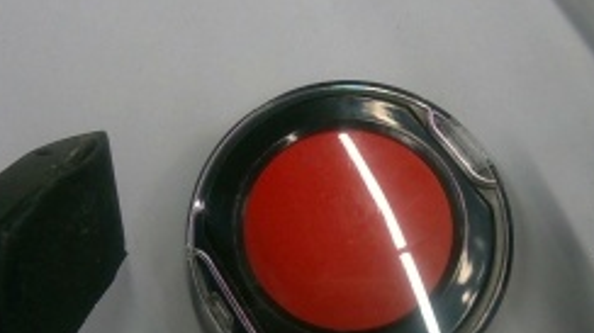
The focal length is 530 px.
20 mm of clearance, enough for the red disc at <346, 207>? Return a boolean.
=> False
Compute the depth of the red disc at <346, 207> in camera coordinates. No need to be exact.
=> 0.10 m
